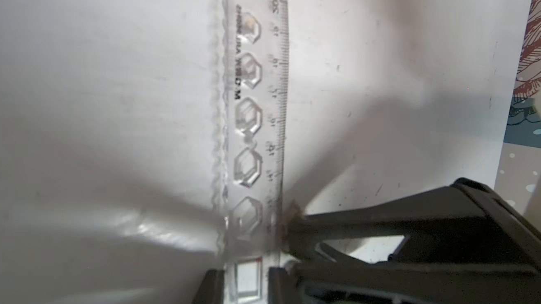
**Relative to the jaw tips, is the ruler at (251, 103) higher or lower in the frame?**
higher

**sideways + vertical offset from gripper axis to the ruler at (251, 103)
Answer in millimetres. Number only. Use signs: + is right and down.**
(1, -51)

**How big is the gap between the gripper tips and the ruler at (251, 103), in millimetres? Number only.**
57

